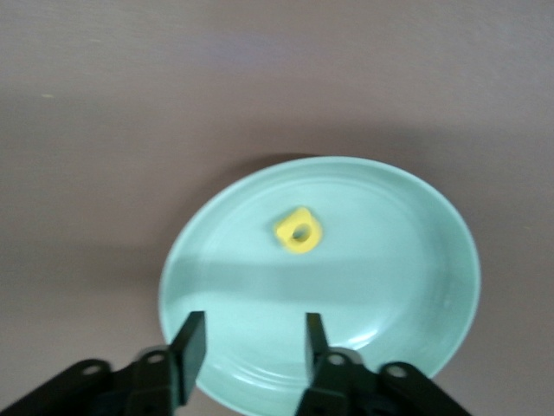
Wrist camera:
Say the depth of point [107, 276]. Point [107, 276] sits about 22.0 centimeters away.
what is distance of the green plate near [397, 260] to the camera It's about 22.3 centimeters away.
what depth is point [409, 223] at It's 20.9 centimeters away.
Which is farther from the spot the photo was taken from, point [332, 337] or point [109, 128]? Point [332, 337] sits farther back.
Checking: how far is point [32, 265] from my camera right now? The camera is 21.4 centimeters from point [32, 265].
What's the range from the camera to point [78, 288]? About 22.2 centimeters from the camera.
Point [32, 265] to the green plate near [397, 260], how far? My estimate is 23.8 centimeters.
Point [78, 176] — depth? Estimated at 19.6 centimeters.
